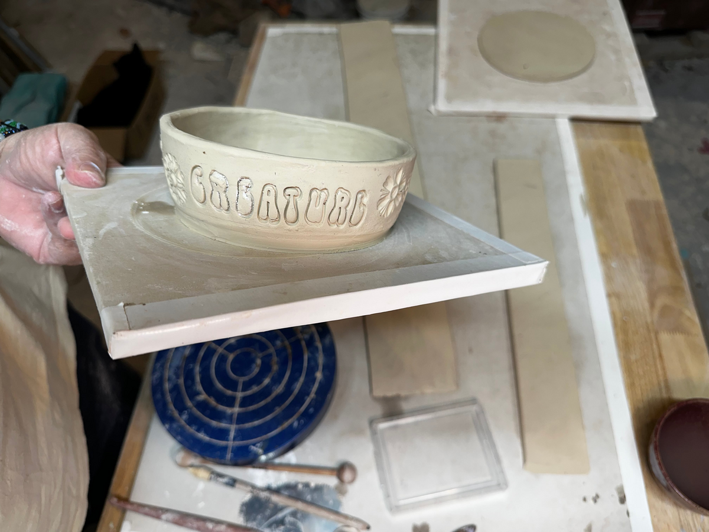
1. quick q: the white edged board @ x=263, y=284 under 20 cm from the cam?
No.
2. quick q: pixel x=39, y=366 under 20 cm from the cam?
No.
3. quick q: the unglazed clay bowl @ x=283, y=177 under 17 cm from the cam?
No.
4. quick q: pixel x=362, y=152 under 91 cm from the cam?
Yes.
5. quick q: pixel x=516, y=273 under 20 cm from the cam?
No.
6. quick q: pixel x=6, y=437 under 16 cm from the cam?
No.
